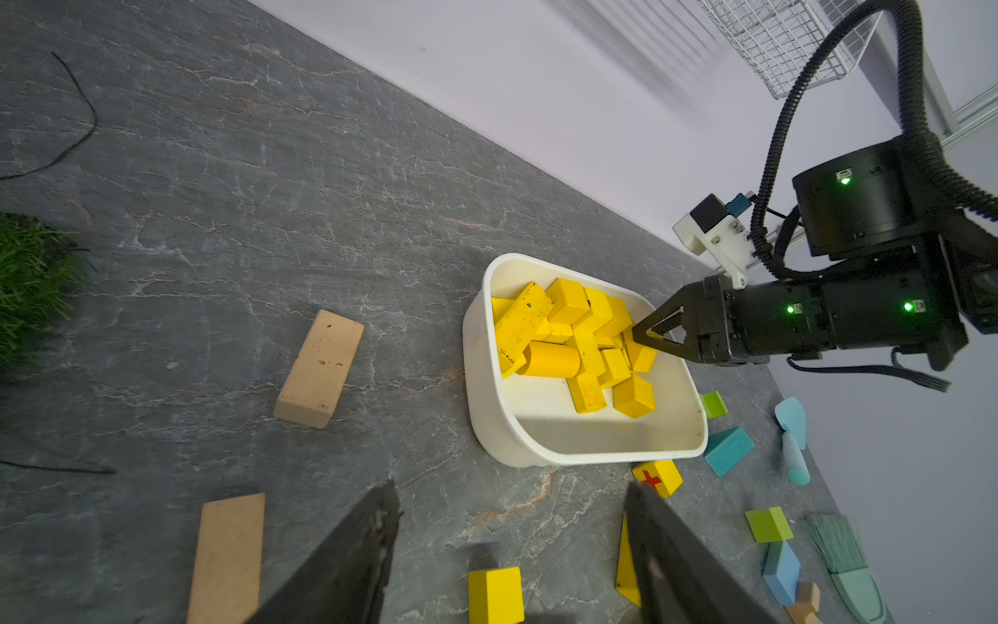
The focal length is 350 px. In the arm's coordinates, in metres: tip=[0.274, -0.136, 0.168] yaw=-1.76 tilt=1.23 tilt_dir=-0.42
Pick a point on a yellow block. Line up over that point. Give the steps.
Yellow block: at (494, 586)
Where the gripper would land: (349, 562)
Offset right in the image ≈ 0.078 m
Offset up in the image ≈ -0.009 m
Image right, in the arm's axes = (cos(yaw), sin(yaw)) = (cos(-1.76), sin(-1.76)) = (-0.188, -0.982)
Image up, in the arm's axes = (-sin(yaw), cos(yaw)) = (0.982, -0.188)
Move = offset right × image right + offset up × image up = 0.078 × (-0.188, -0.982) + (-0.009) × (0.982, -0.188) = (-0.024, -0.075) m
Goal = tip + move = (0.274, -0.136) + (-0.024, -0.075) = (0.250, -0.211) m
Distance to move = √((-0.024)² + (-0.075)²) = 0.079 m
Lined up before moving (within 0.02 m)? 0.079 ≥ 0.02, so no
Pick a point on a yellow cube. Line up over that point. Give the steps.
Yellow cube: at (656, 473)
Where the gripper would land: (349, 562)
Offset right in the image ≈ 0.253 m
Offset up in the image ≈ 0.076 m
Image right, in the arm's axes = (cos(yaw), sin(yaw)) = (cos(-1.76), sin(-1.76)) = (-0.188, -0.982)
Image up, in the arm's axes = (-sin(yaw), cos(yaw)) = (0.982, -0.188)
Move = offset right × image right + offset up × image up = 0.253 × (-0.188, -0.982) + 0.076 × (0.982, -0.188) = (0.027, -0.263) m
Goal = tip + move = (0.274, -0.136) + (0.027, -0.263) = (0.301, -0.399) m
Distance to move = √(0.027² + (-0.263)²) = 0.264 m
Lined up before moving (within 0.02 m)? 0.264 ≥ 0.02, so no
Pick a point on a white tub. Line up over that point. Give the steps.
White tub: at (594, 440)
Where the gripper would land: (349, 562)
Offset right in the image ≈ 0.199 m
Offset up in the image ≈ 0.100 m
Image right, in the arm's axes = (cos(yaw), sin(yaw)) = (cos(-1.76), sin(-1.76)) = (-0.188, -0.982)
Image up, in the arm's axes = (-sin(yaw), cos(yaw)) = (0.982, -0.188)
Move = offset right × image right + offset up × image up = 0.199 × (-0.188, -0.982) + 0.100 × (0.982, -0.188) = (0.061, -0.214) m
Goal = tip + move = (0.274, -0.136) + (0.061, -0.214) = (0.335, -0.350) m
Distance to move = √(0.061² + (-0.214)²) = 0.223 m
Lined up before moving (within 0.02 m)? 0.223 ≥ 0.02, so no
